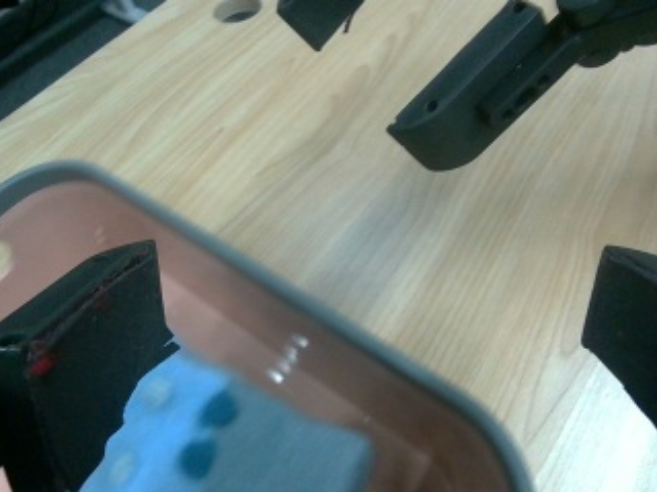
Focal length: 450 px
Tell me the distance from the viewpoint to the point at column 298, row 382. The point at column 298, row 382 sits about 0.238 metres away.
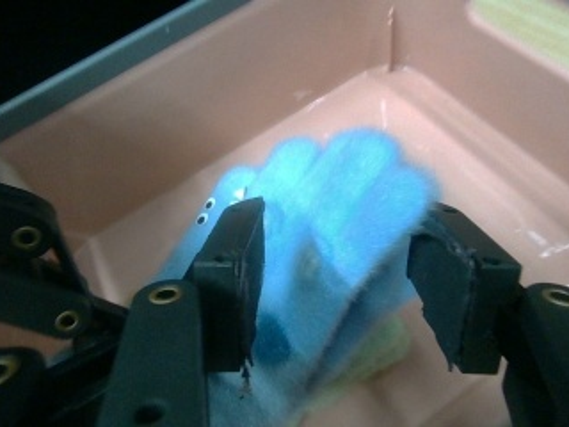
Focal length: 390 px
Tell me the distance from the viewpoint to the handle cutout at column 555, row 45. The handle cutout at column 555, row 45 sits about 0.153 metres away.
